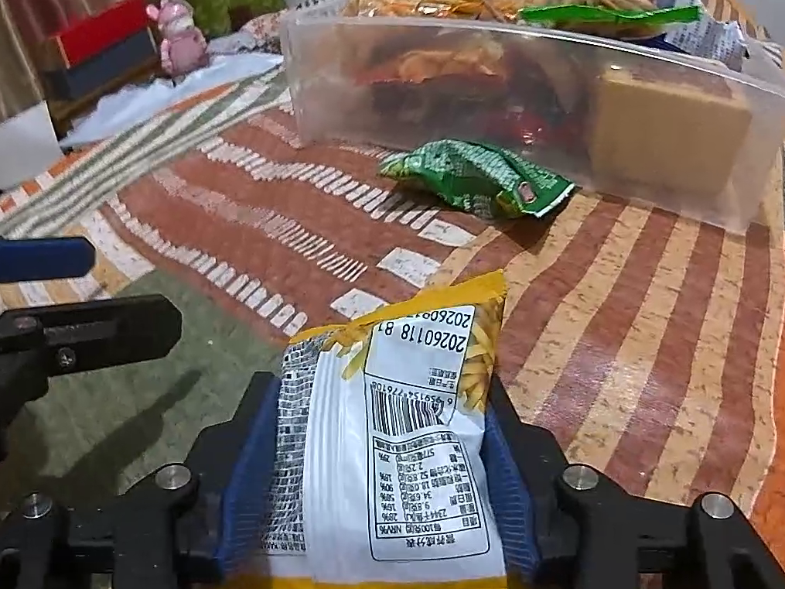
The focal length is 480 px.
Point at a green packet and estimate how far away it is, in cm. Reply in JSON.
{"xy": [486, 181], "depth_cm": 17.7}
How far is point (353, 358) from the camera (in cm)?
10.9
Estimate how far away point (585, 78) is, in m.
0.17
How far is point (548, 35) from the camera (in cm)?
16.7
